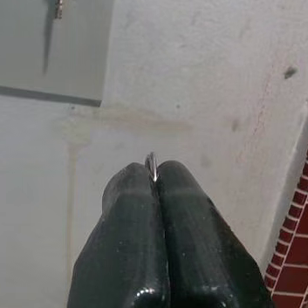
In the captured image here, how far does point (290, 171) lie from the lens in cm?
49.8

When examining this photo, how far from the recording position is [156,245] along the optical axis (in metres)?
0.063

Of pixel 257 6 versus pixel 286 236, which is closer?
pixel 257 6

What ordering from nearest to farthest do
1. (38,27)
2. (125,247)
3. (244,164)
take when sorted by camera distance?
(125,247) → (38,27) → (244,164)

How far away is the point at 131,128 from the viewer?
464 millimetres

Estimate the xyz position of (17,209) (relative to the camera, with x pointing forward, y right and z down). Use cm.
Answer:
(49.9, -20.0, 8.1)

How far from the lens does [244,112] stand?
46.8 cm

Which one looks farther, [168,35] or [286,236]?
[286,236]

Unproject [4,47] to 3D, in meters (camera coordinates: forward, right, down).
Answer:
(0.415, -0.183, -0.130)

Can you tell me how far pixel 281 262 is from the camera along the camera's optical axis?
20.50 inches

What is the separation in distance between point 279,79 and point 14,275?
1.566 ft

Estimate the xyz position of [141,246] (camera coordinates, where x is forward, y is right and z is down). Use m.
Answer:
(0.061, -0.002, 0.016)

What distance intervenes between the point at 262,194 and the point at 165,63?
8.97 inches

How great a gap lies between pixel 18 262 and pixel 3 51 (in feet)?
1.037

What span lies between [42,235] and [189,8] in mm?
370

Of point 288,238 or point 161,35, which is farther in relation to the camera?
point 288,238

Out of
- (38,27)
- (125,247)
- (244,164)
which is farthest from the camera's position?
(244,164)

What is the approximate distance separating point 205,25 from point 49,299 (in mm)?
468

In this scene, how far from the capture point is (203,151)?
482 millimetres

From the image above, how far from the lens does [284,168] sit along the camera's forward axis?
0.496 meters

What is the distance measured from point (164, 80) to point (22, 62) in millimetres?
176

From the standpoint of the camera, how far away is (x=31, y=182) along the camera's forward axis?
485mm

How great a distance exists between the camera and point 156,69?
1.447 ft
